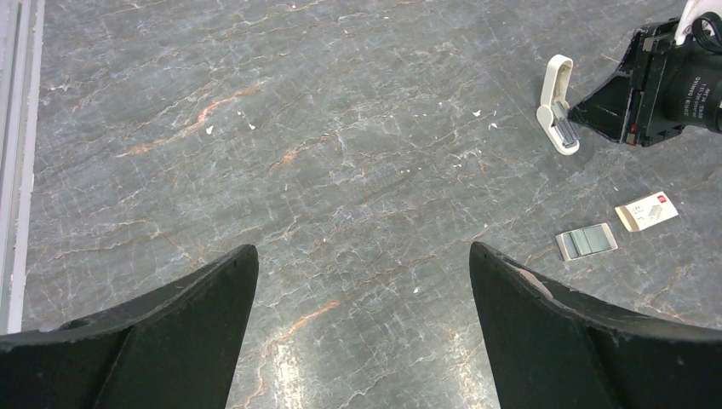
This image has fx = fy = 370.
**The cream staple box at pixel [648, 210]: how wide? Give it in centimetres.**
About 3.0 centimeters.

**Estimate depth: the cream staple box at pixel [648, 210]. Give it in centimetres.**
About 40.2 centimeters.

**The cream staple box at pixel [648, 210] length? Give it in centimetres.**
About 5.7 centimeters.

